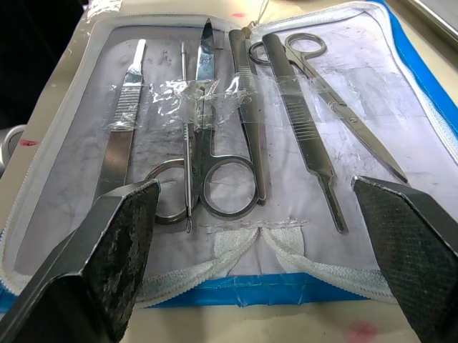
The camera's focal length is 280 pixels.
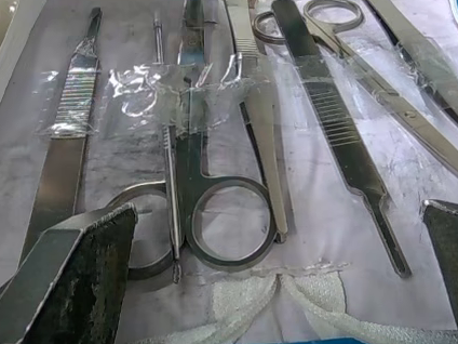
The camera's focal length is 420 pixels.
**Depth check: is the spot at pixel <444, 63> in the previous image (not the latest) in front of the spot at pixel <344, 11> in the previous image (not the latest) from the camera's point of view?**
Yes

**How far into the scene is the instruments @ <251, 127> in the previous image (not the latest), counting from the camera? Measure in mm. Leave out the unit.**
116

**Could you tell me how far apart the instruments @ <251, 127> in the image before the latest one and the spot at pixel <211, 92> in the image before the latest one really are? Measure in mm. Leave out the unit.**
30

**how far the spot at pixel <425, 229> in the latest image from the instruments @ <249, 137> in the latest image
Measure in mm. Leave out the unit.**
52

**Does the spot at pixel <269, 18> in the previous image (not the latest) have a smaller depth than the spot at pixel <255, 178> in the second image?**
No

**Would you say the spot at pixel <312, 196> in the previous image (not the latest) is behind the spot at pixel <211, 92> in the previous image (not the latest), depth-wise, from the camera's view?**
No

